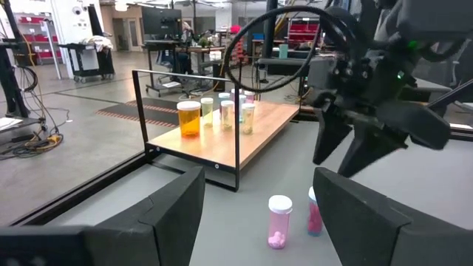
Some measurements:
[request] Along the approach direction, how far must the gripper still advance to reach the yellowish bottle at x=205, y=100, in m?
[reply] 0.420 m
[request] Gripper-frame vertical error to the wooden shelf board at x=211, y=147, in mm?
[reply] down: 117 mm
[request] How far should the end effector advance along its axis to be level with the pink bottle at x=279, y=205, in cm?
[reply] 13.5 cm
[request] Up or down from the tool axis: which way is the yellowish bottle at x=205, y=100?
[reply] down
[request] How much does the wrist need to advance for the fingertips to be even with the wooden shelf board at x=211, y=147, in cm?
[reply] 31.1 cm
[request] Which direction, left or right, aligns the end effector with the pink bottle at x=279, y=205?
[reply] right
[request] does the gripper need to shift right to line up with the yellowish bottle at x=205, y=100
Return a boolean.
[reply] false
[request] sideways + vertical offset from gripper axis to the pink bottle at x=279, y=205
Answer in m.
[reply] right: 0.037 m, then down: 0.115 m
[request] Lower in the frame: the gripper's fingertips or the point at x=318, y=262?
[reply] the point at x=318, y=262
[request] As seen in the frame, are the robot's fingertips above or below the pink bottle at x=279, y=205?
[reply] above
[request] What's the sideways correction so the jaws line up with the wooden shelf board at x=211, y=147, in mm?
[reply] left: 62 mm
